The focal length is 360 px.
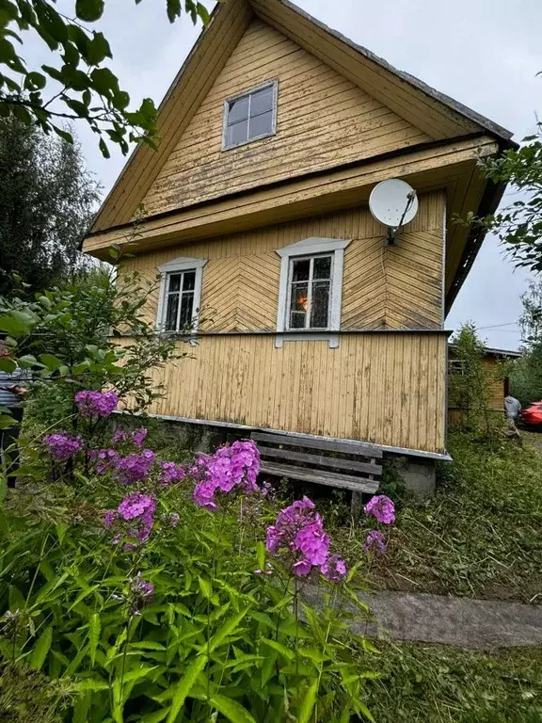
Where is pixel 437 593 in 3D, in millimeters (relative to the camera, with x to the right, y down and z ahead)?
(1380, 1927, 2979)

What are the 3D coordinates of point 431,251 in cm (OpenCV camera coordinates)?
(216, -147, 482)

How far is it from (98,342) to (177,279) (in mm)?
5233

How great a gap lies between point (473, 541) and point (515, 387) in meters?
20.2

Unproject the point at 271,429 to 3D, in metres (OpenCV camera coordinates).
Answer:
(0.01, 1.05, 5.50)

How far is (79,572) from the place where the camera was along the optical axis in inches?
49.3

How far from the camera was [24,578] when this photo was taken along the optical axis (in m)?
1.32

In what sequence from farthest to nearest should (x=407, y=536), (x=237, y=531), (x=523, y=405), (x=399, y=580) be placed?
(x=523, y=405) > (x=407, y=536) > (x=399, y=580) > (x=237, y=531)

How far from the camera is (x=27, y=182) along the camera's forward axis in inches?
589

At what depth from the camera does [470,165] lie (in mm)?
4285

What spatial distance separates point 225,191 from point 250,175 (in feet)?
1.84

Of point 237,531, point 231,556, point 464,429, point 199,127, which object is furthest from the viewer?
point 464,429

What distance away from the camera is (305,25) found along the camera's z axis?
5.59 meters

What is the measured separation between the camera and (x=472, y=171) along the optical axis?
442 cm

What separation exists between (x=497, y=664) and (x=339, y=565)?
1.69m

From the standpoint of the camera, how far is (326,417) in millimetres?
5156

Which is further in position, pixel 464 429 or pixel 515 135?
pixel 464 429

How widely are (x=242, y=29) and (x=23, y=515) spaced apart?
8636 millimetres

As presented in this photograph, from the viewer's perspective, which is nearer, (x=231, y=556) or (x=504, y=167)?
(x=231, y=556)

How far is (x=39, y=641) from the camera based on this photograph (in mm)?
1002

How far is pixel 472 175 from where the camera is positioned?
451 centimetres

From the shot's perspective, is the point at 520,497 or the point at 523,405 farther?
the point at 523,405

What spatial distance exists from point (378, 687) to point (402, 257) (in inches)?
182
